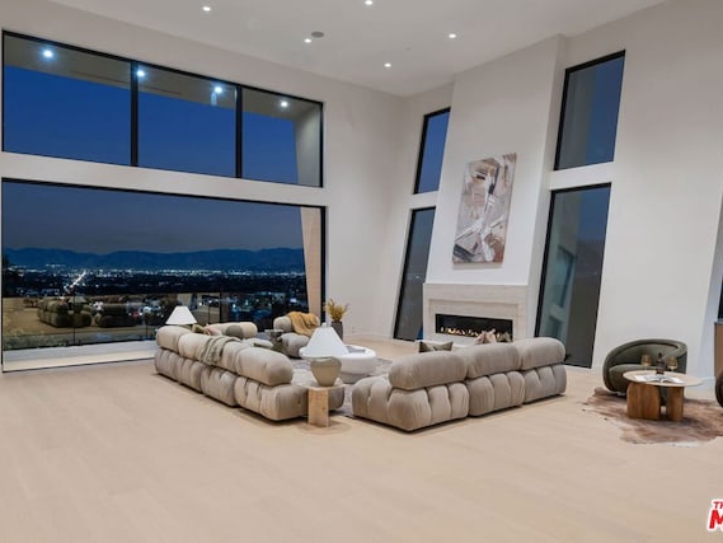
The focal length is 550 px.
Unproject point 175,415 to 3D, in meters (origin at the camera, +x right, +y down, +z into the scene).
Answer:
(-1.87, 1.45, 5.55)

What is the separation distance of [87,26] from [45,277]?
12.9 ft

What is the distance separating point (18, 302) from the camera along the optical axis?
8.19 meters

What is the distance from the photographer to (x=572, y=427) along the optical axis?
521cm

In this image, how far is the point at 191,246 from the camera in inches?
420

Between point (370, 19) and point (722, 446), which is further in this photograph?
point (370, 19)

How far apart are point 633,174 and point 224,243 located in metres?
7.37

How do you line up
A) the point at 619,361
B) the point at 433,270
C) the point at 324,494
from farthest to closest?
the point at 433,270
the point at 619,361
the point at 324,494

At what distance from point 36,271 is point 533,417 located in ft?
25.1

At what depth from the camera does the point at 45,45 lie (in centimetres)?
814

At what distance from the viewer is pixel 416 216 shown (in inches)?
465

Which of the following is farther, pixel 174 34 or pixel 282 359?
pixel 174 34

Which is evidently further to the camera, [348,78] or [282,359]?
[348,78]

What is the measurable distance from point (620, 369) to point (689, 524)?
348 cm

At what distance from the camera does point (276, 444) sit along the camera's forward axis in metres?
4.63

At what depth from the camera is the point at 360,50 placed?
9.70 metres

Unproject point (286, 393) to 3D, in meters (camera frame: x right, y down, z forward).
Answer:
(-0.71, 1.15, 5.20)

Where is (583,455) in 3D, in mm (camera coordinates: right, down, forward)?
(1773, 1469, 4388)

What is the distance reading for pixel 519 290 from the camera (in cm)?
897

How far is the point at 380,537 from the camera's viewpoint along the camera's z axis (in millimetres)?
3002

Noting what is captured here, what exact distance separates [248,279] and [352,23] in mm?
5025

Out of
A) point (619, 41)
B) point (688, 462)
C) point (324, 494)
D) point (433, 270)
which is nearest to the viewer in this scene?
point (324, 494)

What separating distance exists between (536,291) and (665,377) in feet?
11.6
